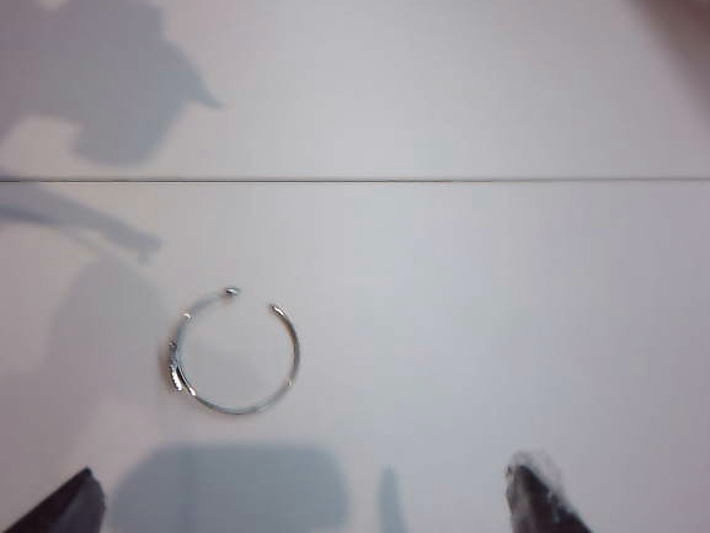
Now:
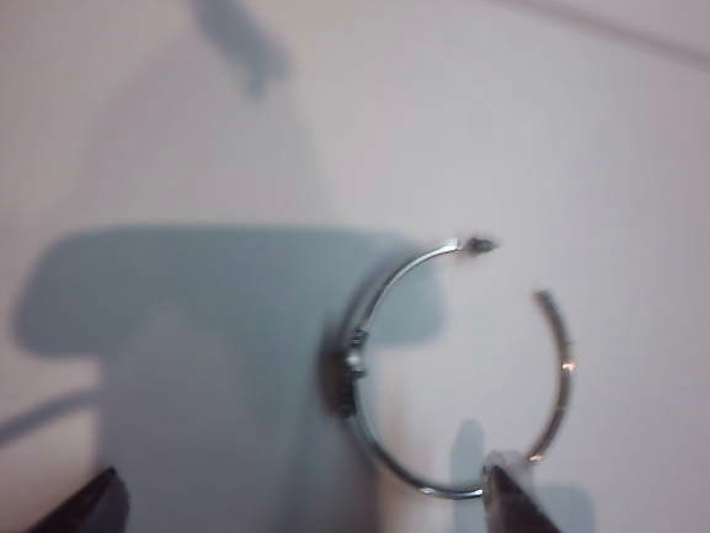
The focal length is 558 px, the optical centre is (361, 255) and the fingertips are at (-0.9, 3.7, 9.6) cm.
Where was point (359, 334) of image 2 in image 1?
[173, 343]
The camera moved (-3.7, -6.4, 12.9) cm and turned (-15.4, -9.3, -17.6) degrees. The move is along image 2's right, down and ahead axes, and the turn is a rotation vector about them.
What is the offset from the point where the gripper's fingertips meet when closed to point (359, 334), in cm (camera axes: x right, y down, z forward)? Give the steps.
In image 1: (173, 343)
Lens distortion: small
Without the rotation = (173, 343) rotated by (15.4, 9.3, 17.6) degrees = (273, 148)
Shift in y = 148 - 334 = -186 px
Pixels from centre = 148 - 255 = -107 px
Depth = (focal length · move down - pixels from centre · move ahead) / shift = (558 · (-6.4) - (-107) · 12.9) / (-186) = (-3571.2 - (-1380.3)) / (-186) = -2190.9 / (-186) = 11.8 cm
Right of the camera = (x - centre x) · depth / focal length = (359 - 361) · 11.8 / 558 = 0.0 cm
Down from the camera = (y - centre y) · depth / focal length = (334 - 255) · 11.8 / 558 = 1.7 cm
Offset = (right, down, depth) - fingertips = (0.0, 1.7, 11.8) - (-0.9, 3.7, 9.6) = (0.9, -2.0, 2.2) cm
Would the fingertips close on that exact spot? no
